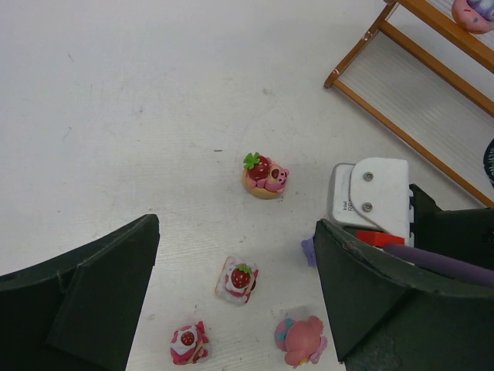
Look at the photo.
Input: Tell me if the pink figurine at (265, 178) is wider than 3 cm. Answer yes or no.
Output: yes
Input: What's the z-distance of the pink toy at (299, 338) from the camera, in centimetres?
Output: 33.0 cm
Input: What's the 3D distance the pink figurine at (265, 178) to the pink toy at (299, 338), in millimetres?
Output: 191 mm
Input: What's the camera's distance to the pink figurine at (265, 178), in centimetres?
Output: 39.4 cm
